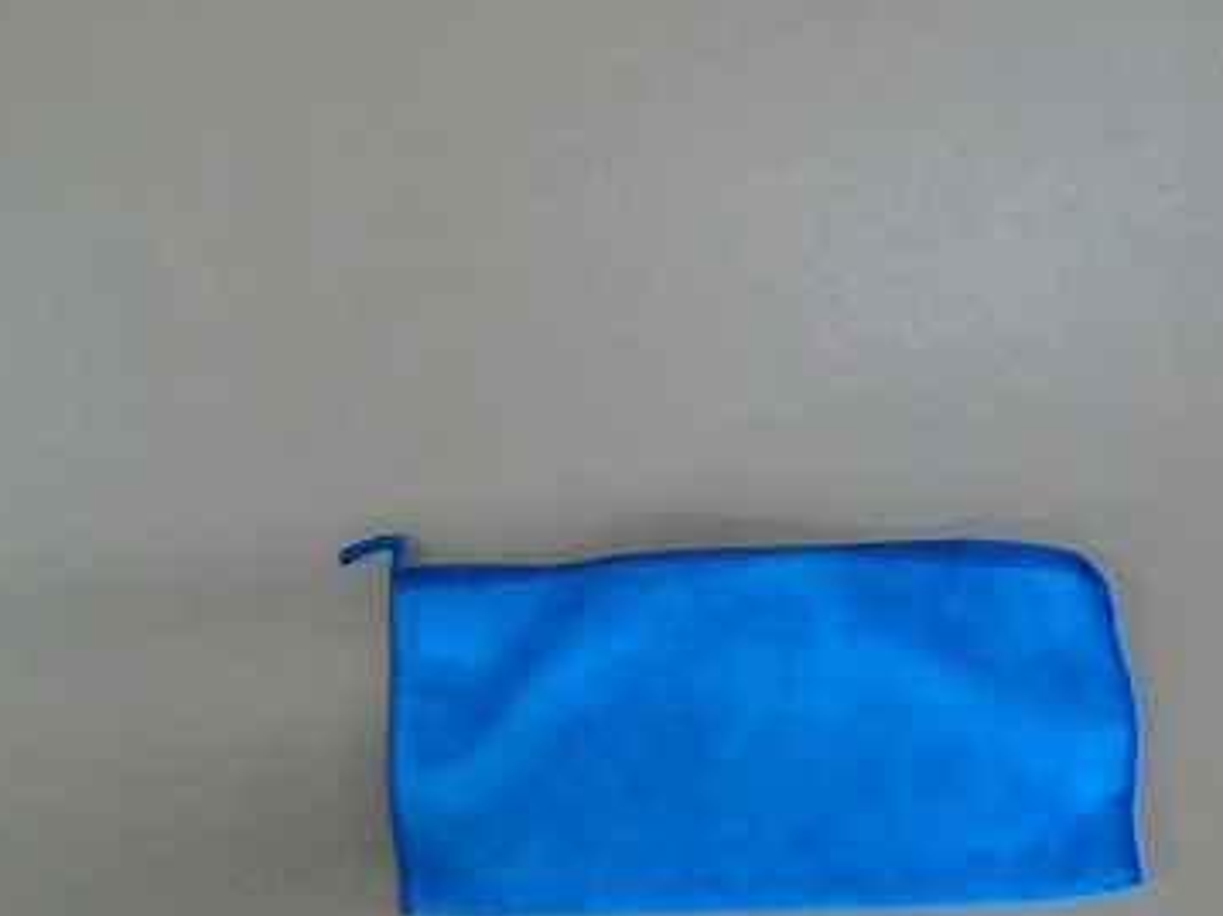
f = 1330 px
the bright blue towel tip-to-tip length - 296 mm
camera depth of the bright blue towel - 531 mm
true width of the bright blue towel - 148 mm
